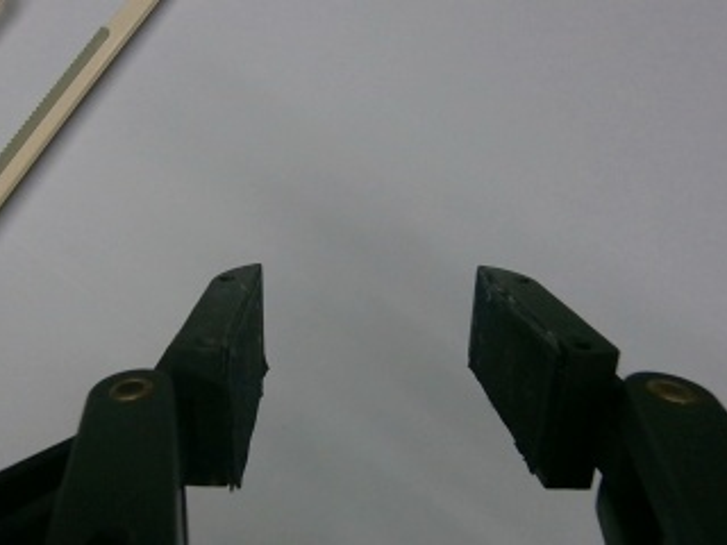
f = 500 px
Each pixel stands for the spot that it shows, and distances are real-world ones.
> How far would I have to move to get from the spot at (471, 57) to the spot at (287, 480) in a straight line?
Straight-line distance, the spot at (471, 57) to the spot at (287, 480): 20.4 cm.
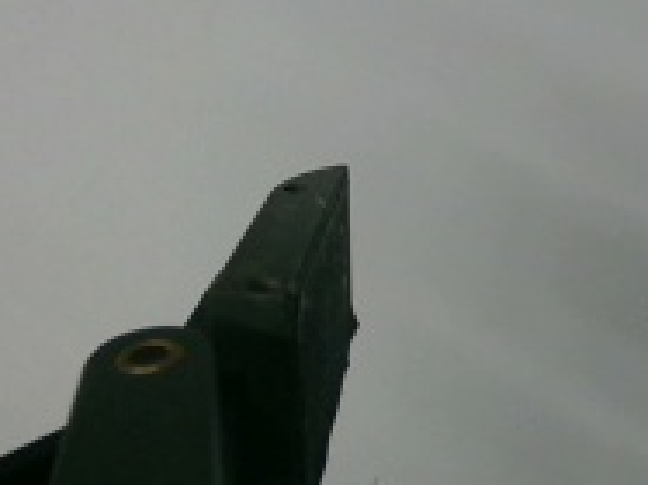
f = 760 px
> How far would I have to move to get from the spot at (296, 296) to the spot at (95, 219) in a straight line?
Straight-line distance, the spot at (296, 296) to the spot at (95, 219): 16.5 cm.
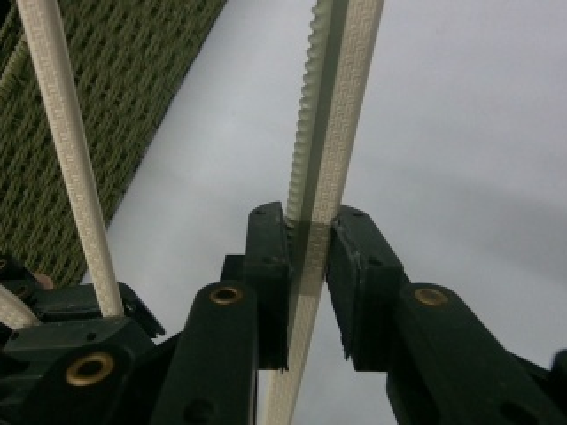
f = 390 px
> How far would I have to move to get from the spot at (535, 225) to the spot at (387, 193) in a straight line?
Straight-line distance, the spot at (535, 225) to the spot at (387, 193): 7.1 cm.
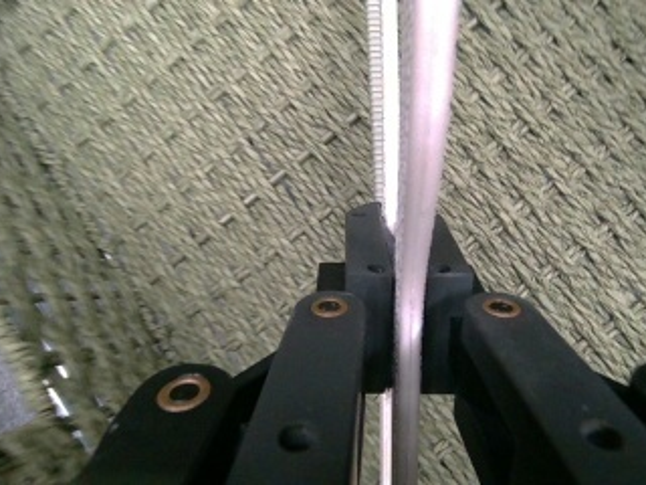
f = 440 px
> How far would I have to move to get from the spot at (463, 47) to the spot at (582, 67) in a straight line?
Straight-line distance, the spot at (463, 47) to the spot at (582, 67): 4.7 cm.
